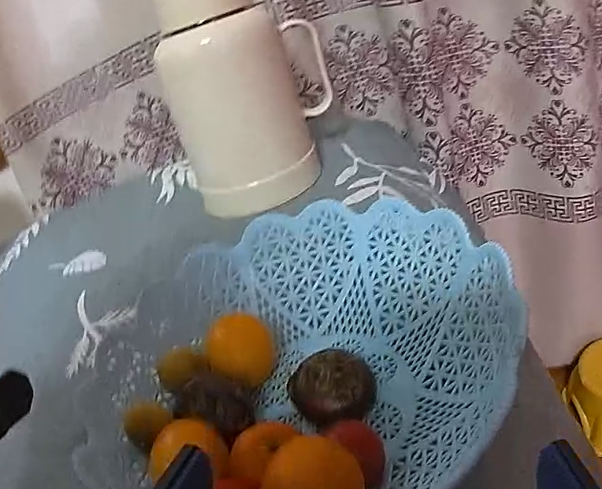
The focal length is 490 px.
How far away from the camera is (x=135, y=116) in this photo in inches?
26.32

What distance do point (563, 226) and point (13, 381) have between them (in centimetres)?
82.5

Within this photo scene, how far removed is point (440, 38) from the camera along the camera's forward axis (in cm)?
66.2

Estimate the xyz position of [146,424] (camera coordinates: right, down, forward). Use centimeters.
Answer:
(-7.4, 8.0, 20.7)

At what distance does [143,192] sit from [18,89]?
0.283 m

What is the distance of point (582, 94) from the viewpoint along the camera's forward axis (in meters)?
0.624

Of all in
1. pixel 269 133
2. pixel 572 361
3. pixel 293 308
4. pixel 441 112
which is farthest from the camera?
pixel 572 361

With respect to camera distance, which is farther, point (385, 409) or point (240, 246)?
point (240, 246)

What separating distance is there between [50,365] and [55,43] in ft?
1.625

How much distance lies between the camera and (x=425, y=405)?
0.682ft

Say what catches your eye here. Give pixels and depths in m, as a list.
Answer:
- basket (419, 272): 0.253 m

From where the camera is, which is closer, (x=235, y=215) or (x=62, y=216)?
(x=235, y=215)

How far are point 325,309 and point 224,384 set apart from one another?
0.276 feet

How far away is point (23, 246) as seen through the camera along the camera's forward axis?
609 mm

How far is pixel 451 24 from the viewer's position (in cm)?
65.2

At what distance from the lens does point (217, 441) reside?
0.628 feet

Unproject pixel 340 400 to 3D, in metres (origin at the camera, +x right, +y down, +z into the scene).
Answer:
(0.016, 0.068, 0.205)

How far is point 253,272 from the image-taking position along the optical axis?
29.8cm
